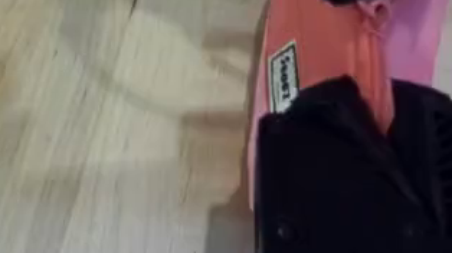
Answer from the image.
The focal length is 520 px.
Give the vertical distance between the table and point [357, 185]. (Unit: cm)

16.7 cm

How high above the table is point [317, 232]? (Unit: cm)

17.2 cm

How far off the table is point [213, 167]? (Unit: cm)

0.0 cm

